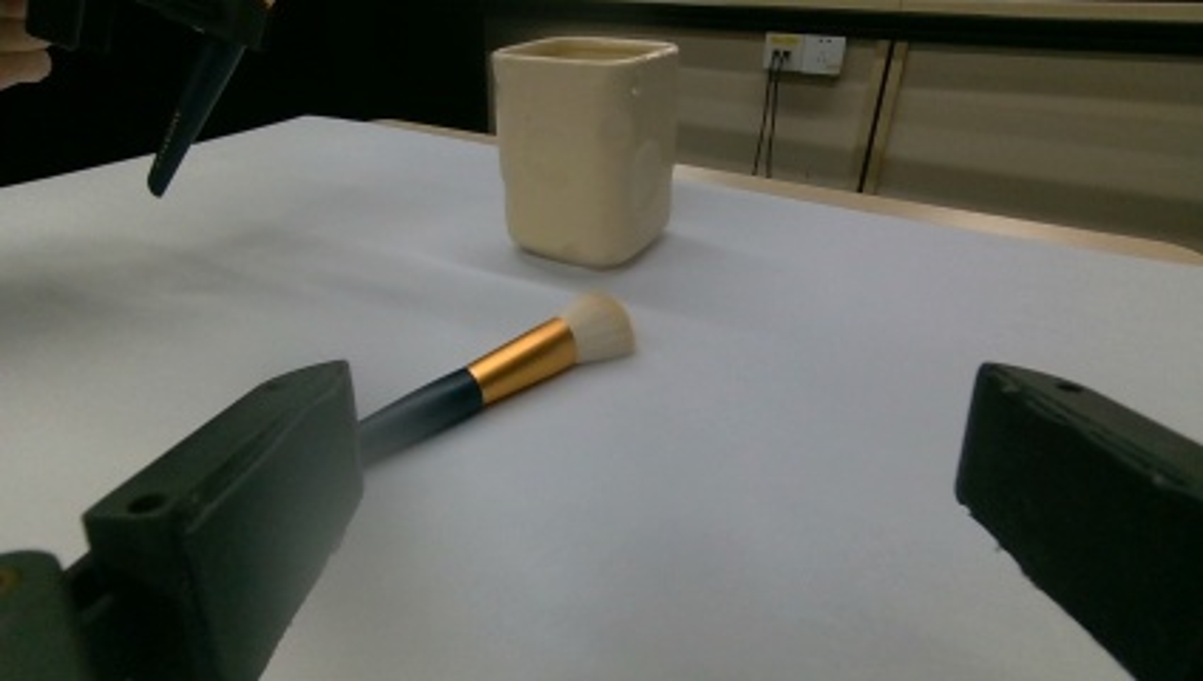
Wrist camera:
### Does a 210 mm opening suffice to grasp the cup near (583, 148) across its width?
Yes.

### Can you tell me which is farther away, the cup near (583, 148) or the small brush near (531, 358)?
cup

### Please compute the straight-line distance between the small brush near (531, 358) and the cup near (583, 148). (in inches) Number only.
4.6

